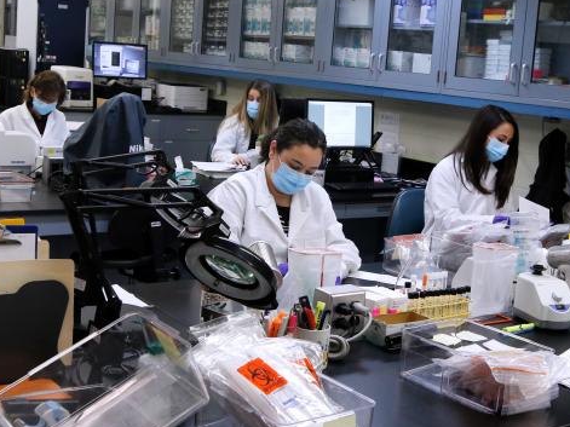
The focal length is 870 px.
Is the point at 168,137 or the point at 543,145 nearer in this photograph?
the point at 543,145

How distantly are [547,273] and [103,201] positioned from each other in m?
1.34

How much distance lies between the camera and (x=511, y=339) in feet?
6.91

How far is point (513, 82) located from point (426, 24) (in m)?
0.72

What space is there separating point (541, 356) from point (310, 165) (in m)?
1.16

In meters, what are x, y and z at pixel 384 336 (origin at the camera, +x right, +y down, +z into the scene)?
(0.24, 0.30, 2.11)

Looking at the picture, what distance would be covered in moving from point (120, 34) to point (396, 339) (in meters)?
6.11

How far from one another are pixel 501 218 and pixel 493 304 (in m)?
0.67

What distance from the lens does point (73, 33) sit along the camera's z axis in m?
7.52

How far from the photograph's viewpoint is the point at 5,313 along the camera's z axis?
68.1 inches

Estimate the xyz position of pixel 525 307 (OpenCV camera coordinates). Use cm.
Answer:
(67, 26, 244)

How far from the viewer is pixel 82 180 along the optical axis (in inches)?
72.7

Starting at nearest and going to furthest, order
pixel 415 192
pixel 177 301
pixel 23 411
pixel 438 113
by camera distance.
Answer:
pixel 23 411, pixel 177 301, pixel 415 192, pixel 438 113

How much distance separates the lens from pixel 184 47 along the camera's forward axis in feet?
22.4

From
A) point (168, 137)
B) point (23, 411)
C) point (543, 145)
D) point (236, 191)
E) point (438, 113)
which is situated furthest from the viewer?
point (168, 137)

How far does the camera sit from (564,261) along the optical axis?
258cm

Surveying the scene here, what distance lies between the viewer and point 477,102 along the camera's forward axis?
4470 millimetres

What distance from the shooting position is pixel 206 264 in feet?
5.55

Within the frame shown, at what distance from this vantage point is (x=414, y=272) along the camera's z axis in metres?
2.57

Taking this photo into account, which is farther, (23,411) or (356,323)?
(356,323)

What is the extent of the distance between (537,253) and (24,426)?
1.68 m

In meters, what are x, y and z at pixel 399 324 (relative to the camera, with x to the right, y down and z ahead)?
(0.28, 0.27, 2.13)

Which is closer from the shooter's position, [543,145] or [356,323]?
[356,323]
